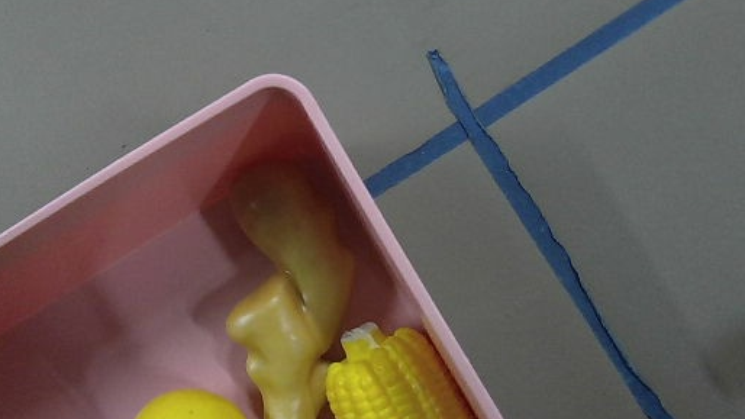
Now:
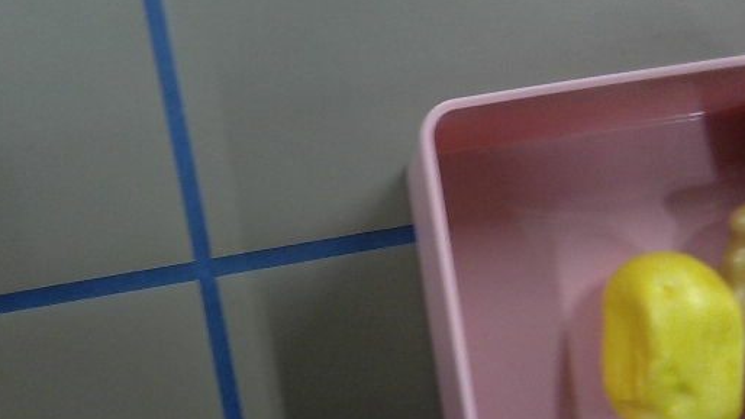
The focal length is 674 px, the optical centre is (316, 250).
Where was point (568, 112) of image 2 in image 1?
out of view
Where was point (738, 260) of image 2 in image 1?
[251, 367]
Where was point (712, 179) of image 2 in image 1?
[231, 274]
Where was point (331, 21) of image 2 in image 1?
out of view
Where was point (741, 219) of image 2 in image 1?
[236, 323]
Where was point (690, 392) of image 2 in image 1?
out of view
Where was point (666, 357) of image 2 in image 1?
out of view
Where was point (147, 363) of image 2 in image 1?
out of view
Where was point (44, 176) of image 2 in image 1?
out of view
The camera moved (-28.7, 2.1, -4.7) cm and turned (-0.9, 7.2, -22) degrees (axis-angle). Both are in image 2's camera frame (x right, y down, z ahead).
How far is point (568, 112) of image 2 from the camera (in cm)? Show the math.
Same point in image 1: out of view, so can't triangulate
Depth ≈ 29.6 cm
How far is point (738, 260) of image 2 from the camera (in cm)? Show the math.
Same point in image 1: (251, 367)
Lens distortion: small
With the camera's turn undone = (251, 367) rotated by (0.9, -7.2, 22) degrees = (128, 309)
Parallax in x = 128 - 738 = -610 px
Pixels from centre = 128 - 316 = -188 px
Depth = (focal length · move right - pixels from centre · move ahead) / parallax = (674 · (-28.7) - (-188) · (-4.7)) / (-610) = (-19343.8 - 883.6) / (-610) = -20227.4 / (-610) = 33.2 cm
